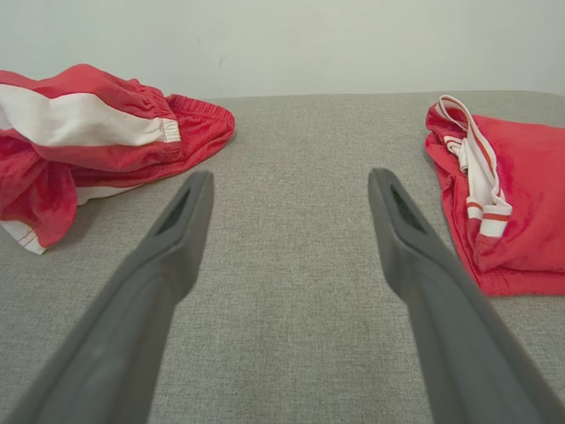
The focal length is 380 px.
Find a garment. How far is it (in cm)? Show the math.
Position in the image: (66, 150)
Edges: (52, 245), (107, 73)
Span in pixels = sqrt((107 - 52)^2 + (245 - 73)^2) = 181 px
True span ≈ 12.3 cm
Depth = focal length * true span / span in pixels = 380 * 12.3 / 181 = 25.8 cm
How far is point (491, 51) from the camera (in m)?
0.640
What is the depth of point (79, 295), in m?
0.228
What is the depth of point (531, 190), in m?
0.253
